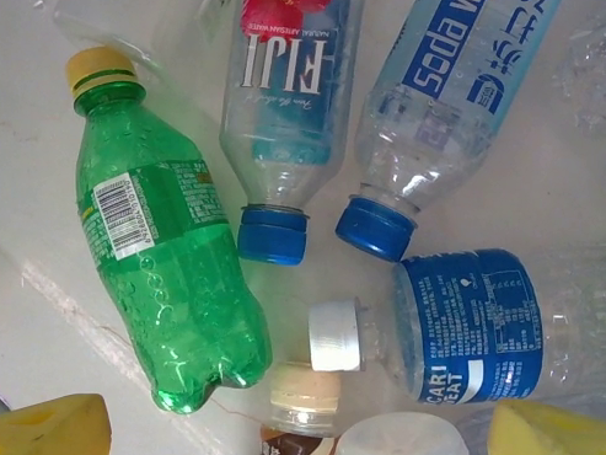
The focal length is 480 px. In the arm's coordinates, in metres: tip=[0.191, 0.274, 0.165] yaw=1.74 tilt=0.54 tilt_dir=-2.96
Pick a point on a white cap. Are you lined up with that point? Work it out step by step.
White cap: pixel (336, 351)
Going straight down, the gripper lands at: (301, 335)
Offset right in the picture ≈ 0.014 m
Offset up in the picture ≈ -0.001 m
Picture right, in the arm's axes = (cos(yaw), sin(yaw)) = (cos(1.74), sin(1.74)) = (-0.168, 0.986)
Picture up, in the arm's axes = (-sin(yaw), cos(yaw)) = (-0.986, -0.168)
Move = offset right · picture right + offset up · picture up = 0.014 · (-0.168, 0.986) + (-0.001) · (-0.986, -0.168) = (-0.001, 0.014) m
Goal = tip + move = (0.191, 0.274) + (-0.001, 0.014) = (0.190, 0.288) m
Distance to move = √((-0.001)² + 0.014²) = 0.014 m
Lined up (within 0.02 m)? 0.014 < 0.02, so yes
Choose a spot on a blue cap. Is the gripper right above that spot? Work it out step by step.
Blue cap: pixel (376, 229)
Going straight down, the gripper lands at: (301, 335)
Offset right in the picture ≈ 0.032 m
Offset up in the picture ≈ 0.049 m
Picture right, in the arm's axes = (cos(yaw), sin(yaw)) = (cos(1.74), sin(1.74)) = (-0.168, 0.986)
Picture up, in the arm's axes = (-sin(yaw), cos(yaw)) = (-0.986, -0.168)
Move = offset right · picture right + offset up · picture up = 0.032 · (-0.168, 0.986) + 0.049 · (-0.986, -0.168) = (-0.054, 0.023) m
Goal = tip + move = (0.191, 0.274) + (-0.054, 0.023) = (0.137, 0.297) m
Distance to move = √((-0.054)² + 0.023²) = 0.059 m
Lined up (within 0.02 m)? 0.059 ≥ 0.02, so no
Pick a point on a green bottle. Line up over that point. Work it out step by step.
Green bottle: pixel (153, 217)
Going straight down, the gripper lands at: (301, 335)
Offset right in the picture ≈ -0.058 m
Offset up in the picture ≈ 0.052 m
Picture right, in the arm's axes = (cos(yaw), sin(yaw)) = (cos(1.74), sin(1.74)) = (-0.168, 0.986)
Picture up, in the arm's axes = (-sin(yaw), cos(yaw)) = (-0.986, -0.168)
Move = offset right · picture right + offset up · picture up = -0.058 · (-0.168, 0.986) + 0.052 · (-0.986, -0.168) = (-0.042, -0.066) m
Goal = tip + move = (0.191, 0.274) + (-0.042, -0.066) = (0.149, 0.208) m
Distance to move = √((-0.042)² + (-0.066)²) = 0.078 m
Lined up already (within 0.02 m)? 0.078 ≥ 0.02, so no
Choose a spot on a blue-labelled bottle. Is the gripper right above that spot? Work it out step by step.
Blue-labelled bottle: pixel (483, 10)
Going straight down, the gripper lands at: (301, 335)
Offset right in the picture ≈ 0.073 m
Offset up in the picture ≈ 0.135 m
Picture right, in the arm's axes = (cos(yaw), sin(yaw)) = (cos(1.74), sin(1.74)) = (-0.168, 0.986)
Picture up, in the arm's axes = (-sin(yaw), cos(yaw)) = (-0.986, -0.168)
Move = offset right · picture right + offset up · picture up = 0.073 · (-0.168, 0.986) + 0.135 · (-0.986, -0.168) = (-0.145, 0.049) m
Goal = tip + move = (0.191, 0.274) + (-0.145, 0.049) = (0.046, 0.323) m
Distance to move = √((-0.145)² + 0.049²) = 0.153 m
Lined up (within 0.02 m)? 0.153 ≥ 0.02, so no
